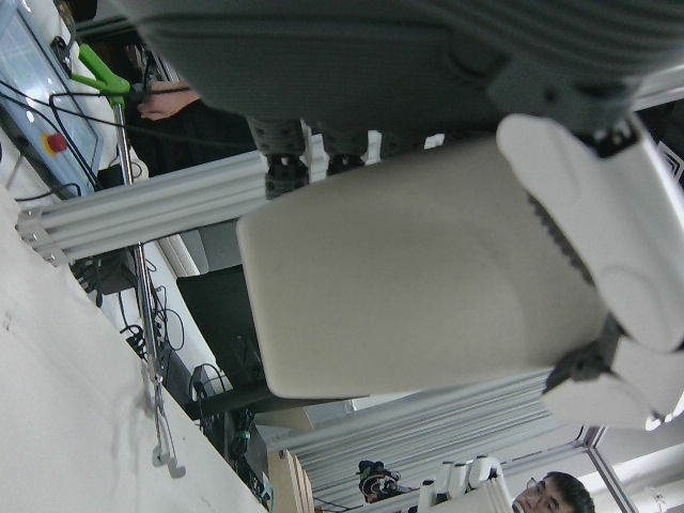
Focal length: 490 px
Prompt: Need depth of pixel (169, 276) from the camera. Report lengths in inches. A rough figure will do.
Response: 50

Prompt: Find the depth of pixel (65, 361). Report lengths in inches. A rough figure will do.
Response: 21

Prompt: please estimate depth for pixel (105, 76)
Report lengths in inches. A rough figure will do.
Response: 38

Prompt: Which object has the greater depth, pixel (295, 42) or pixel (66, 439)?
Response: pixel (66, 439)

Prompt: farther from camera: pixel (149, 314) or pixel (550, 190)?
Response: pixel (149, 314)

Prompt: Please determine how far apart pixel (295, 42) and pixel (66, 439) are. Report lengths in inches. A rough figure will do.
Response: 22

